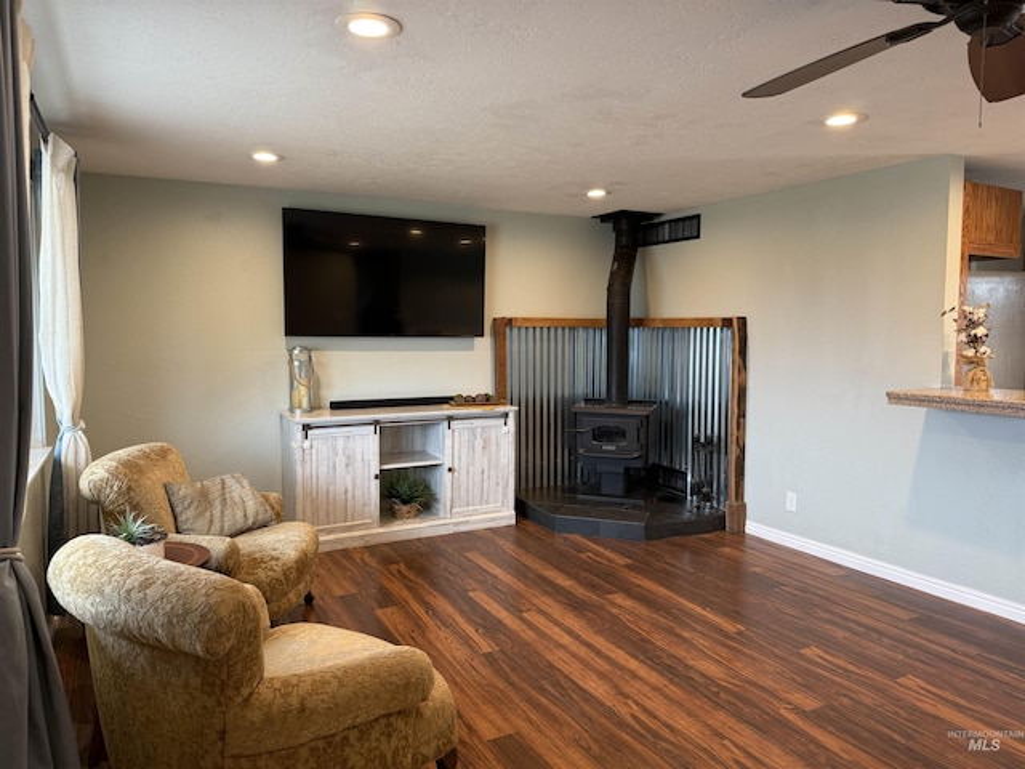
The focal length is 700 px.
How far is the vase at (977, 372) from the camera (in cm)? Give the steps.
Opposite edges: (977, 356), (977, 392)
Actual span ~ 19.1 cm
Apparent span = 392 - 356 = 36 px
Depth = focal length * actual span / apparent span = 700 * 19.1 / 36 = 371.4 cm
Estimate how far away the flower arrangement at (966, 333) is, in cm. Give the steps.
Opposite edges: (965, 304), (965, 356)
Actual span ~ 27.1 cm
Apparent span = 356 - 304 = 52 px
Depth = focal length * actual span / apparent span = 700 * 27.1 / 52 = 364.8 cm
